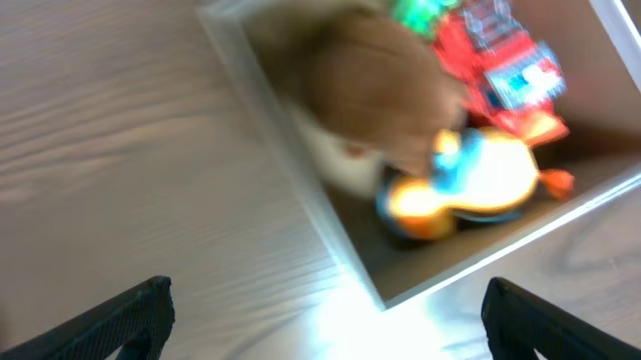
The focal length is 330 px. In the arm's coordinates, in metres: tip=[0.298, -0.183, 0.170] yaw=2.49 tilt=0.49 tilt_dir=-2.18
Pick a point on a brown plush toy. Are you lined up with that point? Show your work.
Brown plush toy: pixel (355, 65)
Spot straight below the gripper: (327, 227)
Error right in the picture ~ 0.016 m
Error up in the picture ~ 0.106 m
Picture right, in the arm's axes = (cos(yaw), sin(yaw)) = (cos(2.49), sin(2.49)) = (-0.795, 0.606)
Picture up, in the arm's axes = (-sin(yaw), cos(yaw)) = (-0.606, -0.795)
Move = error right * picture right + error up * picture up = 0.016 * (-0.795, 0.606) + 0.106 * (-0.606, -0.795) = (-0.077, -0.075) m
New position = tip + move = (0.298, -0.183) + (-0.077, -0.075) = (0.221, -0.258) m
Length of the move = sqrt((-0.077)**2 + (-0.075)**2) = 0.107 m
Lined up (within 0.02 m)? 0.107 >= 0.02, so no
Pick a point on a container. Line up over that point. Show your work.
Container: pixel (586, 29)
Spot straight below the gripper: (327, 227)
Error right in the picture ~ 0.147 m
Error up in the picture ~ 0.124 m
Picture right, in the arm's axes = (cos(yaw), sin(yaw)) = (cos(2.49), sin(2.49)) = (-0.795, 0.606)
Picture up, in the arm's axes = (-sin(yaw), cos(yaw)) = (-0.606, -0.795)
Move = error right * picture right + error up * picture up = 0.147 * (-0.795, 0.606) + 0.124 * (-0.606, -0.795) = (-0.192, -0.009) m
New position = tip + move = (0.298, -0.183) + (-0.192, -0.009) = (0.106, -0.192) m
Length of the move = sqrt((-0.192)**2 + (-0.009)**2) = 0.192 m
Lined up already (within 0.02 m)? 0.192 >= 0.02, so no
